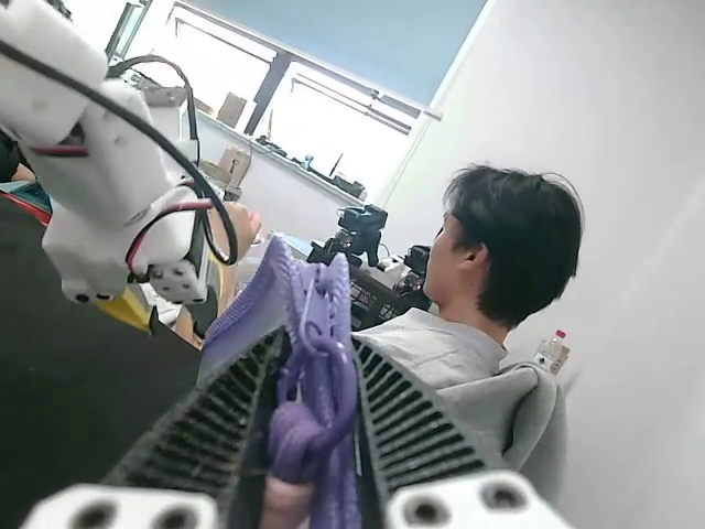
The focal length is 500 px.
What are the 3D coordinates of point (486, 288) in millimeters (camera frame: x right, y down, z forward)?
(193, 39, 691)

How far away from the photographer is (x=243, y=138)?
10.625 ft

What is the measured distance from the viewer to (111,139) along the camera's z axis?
19.8 cm

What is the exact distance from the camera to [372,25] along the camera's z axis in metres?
2.907

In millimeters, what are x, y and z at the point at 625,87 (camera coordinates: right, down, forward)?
(1112, -690, 2005)

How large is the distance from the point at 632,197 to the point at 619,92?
0.480 metres

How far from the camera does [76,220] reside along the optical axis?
21.5cm

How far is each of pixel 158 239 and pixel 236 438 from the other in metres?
0.151

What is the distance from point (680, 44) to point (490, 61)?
75.9 cm

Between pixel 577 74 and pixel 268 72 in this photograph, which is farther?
pixel 268 72

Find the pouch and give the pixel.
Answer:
(267, 295)

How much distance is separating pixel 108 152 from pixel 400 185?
93.97 inches

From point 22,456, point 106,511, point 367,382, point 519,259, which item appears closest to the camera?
point 106,511

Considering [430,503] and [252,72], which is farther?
[252,72]

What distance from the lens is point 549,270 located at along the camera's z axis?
2.195ft

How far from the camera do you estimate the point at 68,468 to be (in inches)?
11.91

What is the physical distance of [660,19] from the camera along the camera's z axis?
198.9 cm

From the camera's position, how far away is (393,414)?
9.9cm
